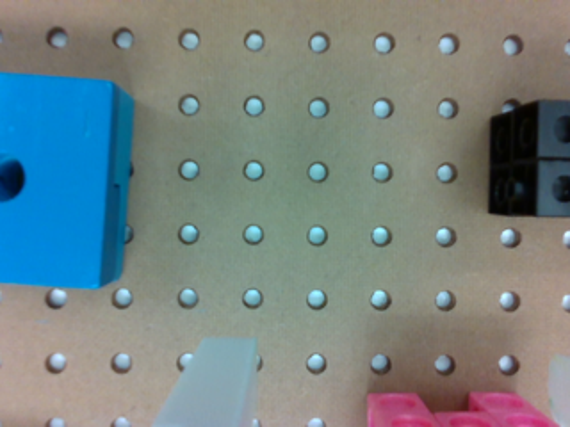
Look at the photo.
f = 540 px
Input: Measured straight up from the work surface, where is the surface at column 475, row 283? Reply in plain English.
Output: Its height is 0.0 cm.
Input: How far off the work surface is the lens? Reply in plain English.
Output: It's 21.5 cm up.
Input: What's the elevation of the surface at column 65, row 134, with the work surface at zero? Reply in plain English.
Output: Its height is 2.9 cm.
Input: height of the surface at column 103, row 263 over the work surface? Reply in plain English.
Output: Its height is 2.6 cm.
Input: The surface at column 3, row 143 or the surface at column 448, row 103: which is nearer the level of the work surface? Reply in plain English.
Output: The surface at column 448, row 103 is lower.
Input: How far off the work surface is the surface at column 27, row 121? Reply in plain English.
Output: It's 2.9 cm up.
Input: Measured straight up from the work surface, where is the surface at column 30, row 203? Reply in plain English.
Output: Its height is 3.0 cm.
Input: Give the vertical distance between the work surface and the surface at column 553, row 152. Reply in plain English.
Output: It's 3.9 cm up.
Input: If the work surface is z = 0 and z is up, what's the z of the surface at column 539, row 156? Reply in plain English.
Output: It's 3.9 cm up.
